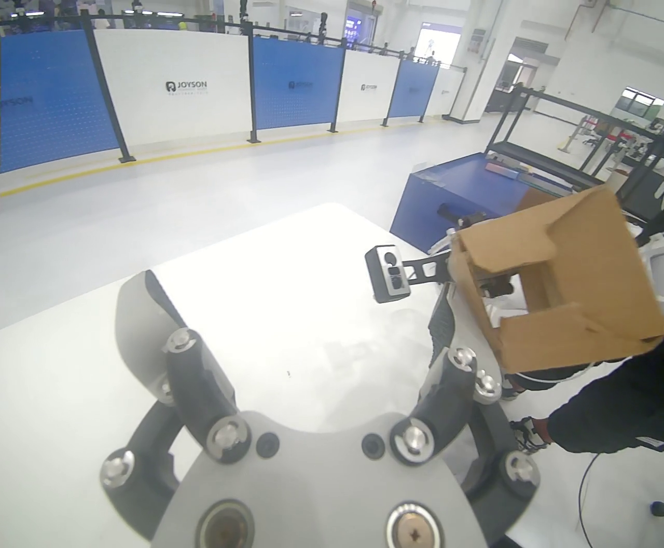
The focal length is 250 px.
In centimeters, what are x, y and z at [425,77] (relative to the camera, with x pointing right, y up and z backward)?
(187.7, 358.0, -433.2)

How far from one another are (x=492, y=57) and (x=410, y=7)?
6.727ft

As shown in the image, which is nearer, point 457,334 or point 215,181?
point 457,334

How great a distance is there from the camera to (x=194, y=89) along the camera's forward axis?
249.0cm

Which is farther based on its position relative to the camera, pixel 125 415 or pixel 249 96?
pixel 249 96

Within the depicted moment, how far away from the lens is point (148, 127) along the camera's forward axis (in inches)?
95.93

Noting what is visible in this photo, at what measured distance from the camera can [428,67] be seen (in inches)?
166.93

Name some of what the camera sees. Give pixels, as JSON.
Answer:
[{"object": "carton", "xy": [565, 270]}]

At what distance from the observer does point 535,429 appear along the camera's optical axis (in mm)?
850

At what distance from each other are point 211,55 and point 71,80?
1279mm

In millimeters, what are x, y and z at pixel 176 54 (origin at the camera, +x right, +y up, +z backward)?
(-1405, 2104, -2223)

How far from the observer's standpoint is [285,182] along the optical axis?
96.98 inches

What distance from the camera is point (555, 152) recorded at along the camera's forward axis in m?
4.416

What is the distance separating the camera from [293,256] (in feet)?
2.089

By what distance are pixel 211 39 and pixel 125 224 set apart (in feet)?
6.876

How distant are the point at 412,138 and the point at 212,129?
10.489 feet

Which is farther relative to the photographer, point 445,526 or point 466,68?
point 466,68

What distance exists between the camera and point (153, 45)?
206.9cm
